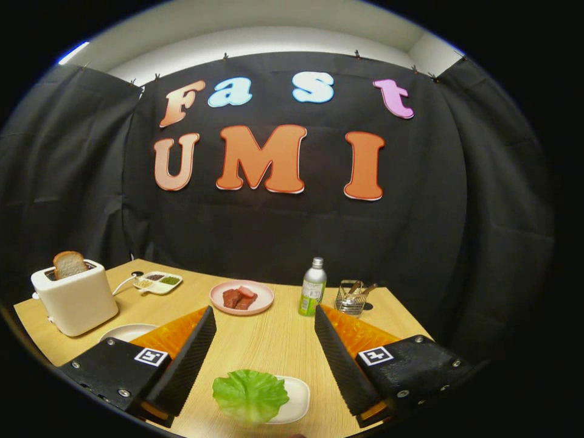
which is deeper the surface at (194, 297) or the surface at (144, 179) the surface at (144, 179)
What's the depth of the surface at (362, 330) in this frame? 9.6 cm
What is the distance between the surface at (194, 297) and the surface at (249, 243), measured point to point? 35.8 cm
